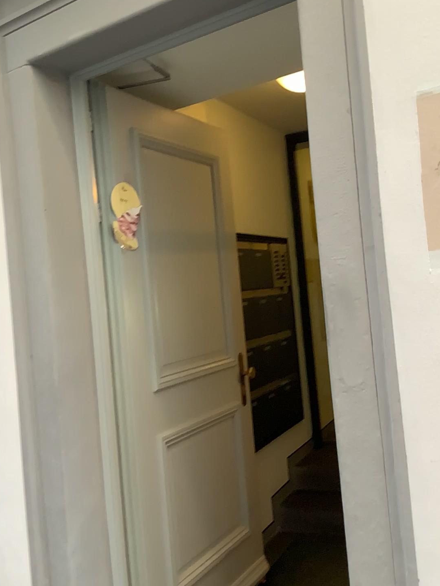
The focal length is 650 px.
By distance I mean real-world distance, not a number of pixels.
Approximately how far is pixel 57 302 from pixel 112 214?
1.38 feet

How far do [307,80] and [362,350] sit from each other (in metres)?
0.69

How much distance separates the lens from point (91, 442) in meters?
2.35

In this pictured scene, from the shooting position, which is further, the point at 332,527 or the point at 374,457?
the point at 332,527

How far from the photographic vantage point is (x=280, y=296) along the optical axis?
431cm

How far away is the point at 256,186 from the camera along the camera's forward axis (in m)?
4.30

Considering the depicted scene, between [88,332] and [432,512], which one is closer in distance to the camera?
[432,512]

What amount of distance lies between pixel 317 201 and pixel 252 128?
285 cm

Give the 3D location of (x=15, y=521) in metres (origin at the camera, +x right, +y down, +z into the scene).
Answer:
(-0.74, 0.82, 2.38)

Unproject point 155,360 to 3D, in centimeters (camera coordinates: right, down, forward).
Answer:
(-26, 27, 265)

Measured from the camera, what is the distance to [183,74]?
8.64 ft

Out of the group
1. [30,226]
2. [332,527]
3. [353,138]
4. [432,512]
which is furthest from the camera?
[332,527]

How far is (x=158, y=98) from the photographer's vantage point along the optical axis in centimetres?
280

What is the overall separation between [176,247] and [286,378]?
1728 millimetres

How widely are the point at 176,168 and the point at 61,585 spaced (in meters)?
1.74

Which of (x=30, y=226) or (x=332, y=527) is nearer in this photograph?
(x=30, y=226)

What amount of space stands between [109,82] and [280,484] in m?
2.75

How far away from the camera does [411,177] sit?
4.68 feet

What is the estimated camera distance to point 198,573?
2.82 meters

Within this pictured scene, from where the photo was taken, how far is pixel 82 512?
231cm

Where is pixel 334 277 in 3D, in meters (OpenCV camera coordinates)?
(0.28, -0.04, 1.59)

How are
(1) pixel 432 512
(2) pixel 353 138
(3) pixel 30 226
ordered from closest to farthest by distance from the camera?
(1) pixel 432 512
(2) pixel 353 138
(3) pixel 30 226

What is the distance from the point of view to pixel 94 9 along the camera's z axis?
204 cm
